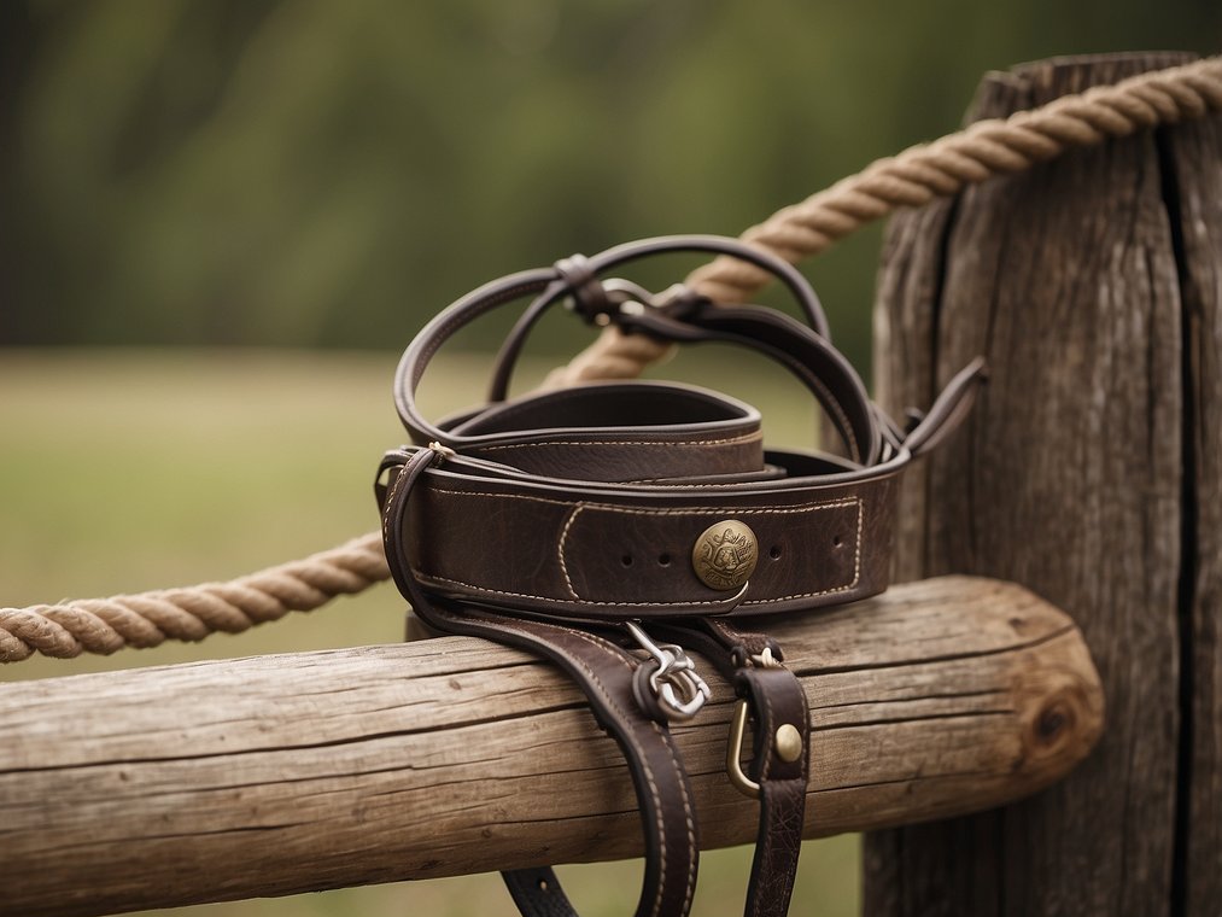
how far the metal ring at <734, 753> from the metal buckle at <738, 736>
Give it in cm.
0.6
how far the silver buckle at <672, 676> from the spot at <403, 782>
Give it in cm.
9.1
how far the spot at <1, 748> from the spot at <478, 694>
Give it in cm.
15.1
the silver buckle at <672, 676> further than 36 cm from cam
yep
